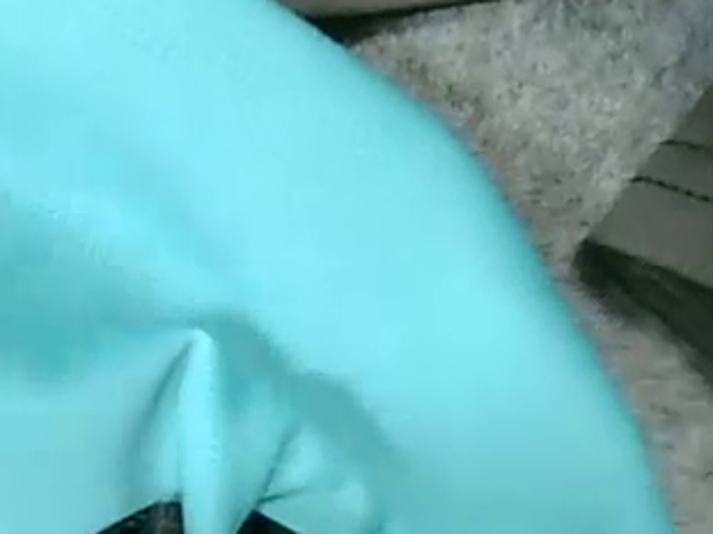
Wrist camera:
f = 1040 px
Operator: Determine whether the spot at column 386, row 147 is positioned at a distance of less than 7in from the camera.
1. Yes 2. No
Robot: 1
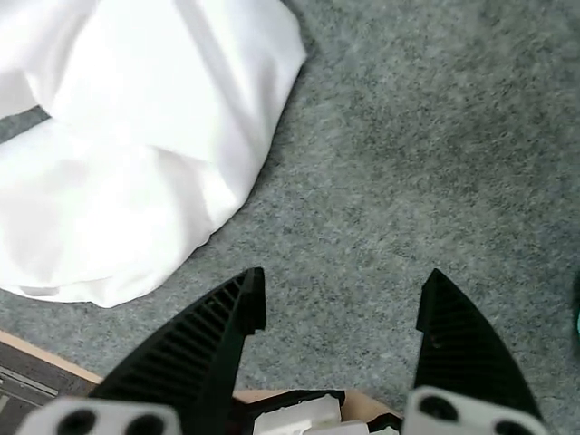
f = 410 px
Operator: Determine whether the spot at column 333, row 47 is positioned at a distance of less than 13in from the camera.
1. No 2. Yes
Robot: 2
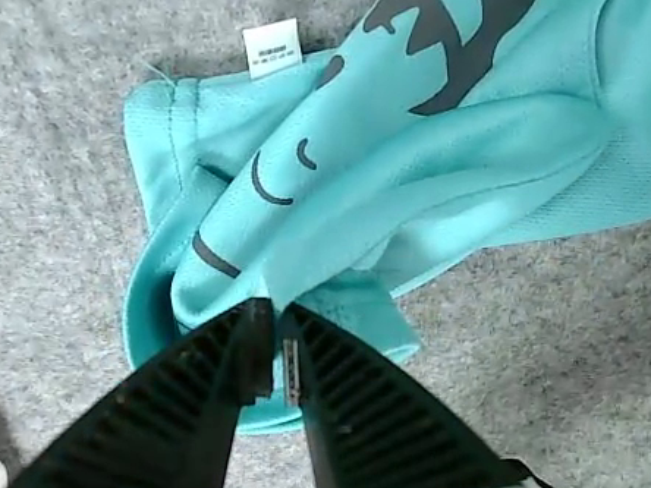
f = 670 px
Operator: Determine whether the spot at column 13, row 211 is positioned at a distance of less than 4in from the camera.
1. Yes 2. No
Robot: 2
